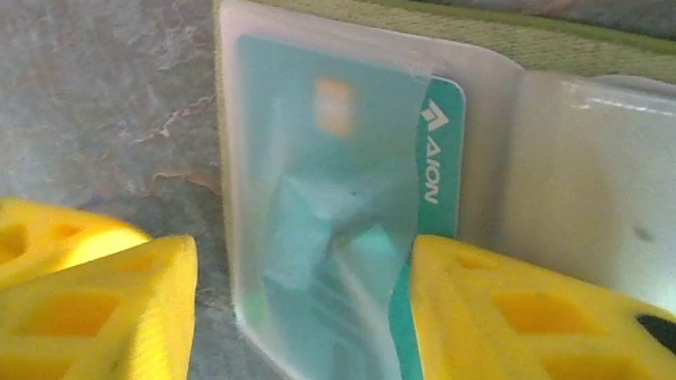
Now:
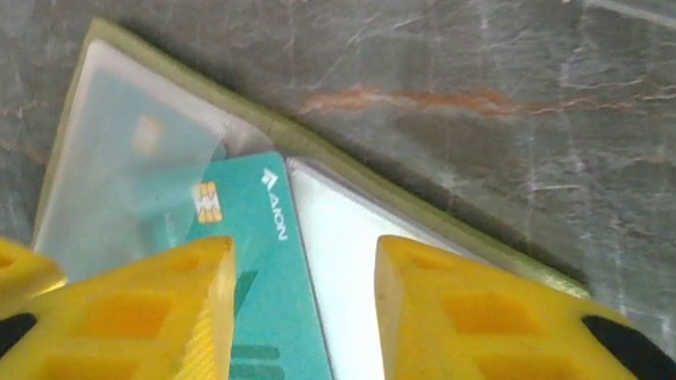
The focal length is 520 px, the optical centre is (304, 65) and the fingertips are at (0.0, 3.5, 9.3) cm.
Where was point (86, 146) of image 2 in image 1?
[257, 147]
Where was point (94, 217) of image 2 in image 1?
[278, 238]
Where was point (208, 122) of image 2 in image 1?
[403, 64]
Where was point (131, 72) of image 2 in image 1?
[281, 26]
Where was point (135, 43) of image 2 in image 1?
out of view
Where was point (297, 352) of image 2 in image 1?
out of view
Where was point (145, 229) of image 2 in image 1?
[344, 237]
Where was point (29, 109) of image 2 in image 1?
[173, 123]
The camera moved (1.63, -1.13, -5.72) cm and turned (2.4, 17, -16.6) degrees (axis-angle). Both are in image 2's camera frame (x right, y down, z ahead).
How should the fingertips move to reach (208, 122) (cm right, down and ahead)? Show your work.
In image 1: (403, 64)
Lens distortion: small
Corrected for the turn = (403, 64) rotated by (-2.4, -17, 16.6) degrees = (243, 91)
Shift in x = 243 − 208 = 35 px
Pixels from centre = 243 − 304 = -61 px
Depth = (focal length × move right − pixels from centre × move ahead) / shift = (520 × 1.63 − (-61) × (-5.72)) / 35 = (847.6 − 348.92) / 35 = 498.68 / 35 = 14.2 cm
Right of the camera = (x − centre x) × depth / focal length = (208 − 304) × 14.2 / 520 = -2.6 cm
Down from the camera = (y − centre y) × depth / focal length = (122 − 65) × 14.2 / 520 = 1.6 cm
Offset = (right, down, depth) − fingertips = (-2.6, 1.6, 14.2) − (0.0, 3.5, 9.3) = (-2.6, -1.9, 4.9) cm
If I closed now, would that point be between the fingertips? no
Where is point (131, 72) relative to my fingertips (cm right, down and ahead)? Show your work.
In image 1: (281, 26)
Lens distortion: small
Corrected for the turn = (281, 26) rotated by (-2.4, -17, 16.6) degrees = (132, 18)
Shift in y = 18 − 72 = -54 px
Pixels from centre = 18 − 65 = -47 px
Depth = (focal length × move down − pixels from centre × move ahead) / shift = (520 × (-1.13) − (-47) × (-5.72)) / (-54) = (-587.6 − 268.84) / (-54) = -856.44 / (-54) = 15.9 cm
Right of the camera = (x − centre x) × depth / focal length = (131 − 304) × 15.9 / 520 = -5.3 cm
Down from the camera = (y − centre y) × depth / focal length = (72 − 65) × 15.9 / 520 = 0.2 cm
Offset = (right, down, depth) − fingertips = (-5.3, 0.2, 15.9) − (0.0, 3.5, 9.3) = (-5.3, -3.3, 6.6) cm
If I closed now, would that point be between the fingertips? no
